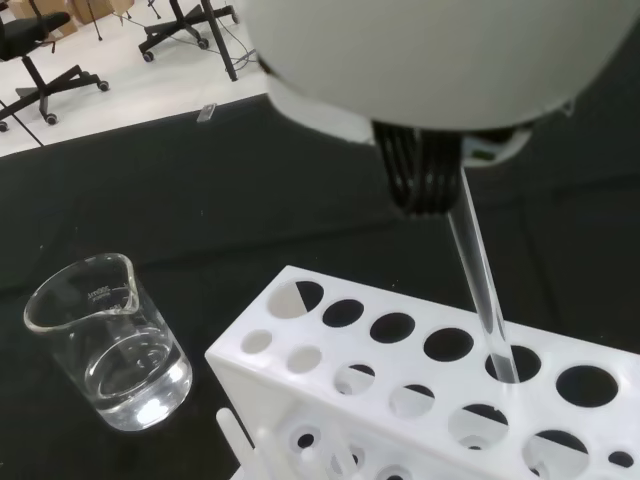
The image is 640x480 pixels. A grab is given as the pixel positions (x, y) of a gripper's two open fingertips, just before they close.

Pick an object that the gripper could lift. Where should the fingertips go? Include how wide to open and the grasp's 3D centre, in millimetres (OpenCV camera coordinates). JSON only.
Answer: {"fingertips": [[33, 367], [164, 283]], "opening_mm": 90, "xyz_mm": [-138, 52, 383]}

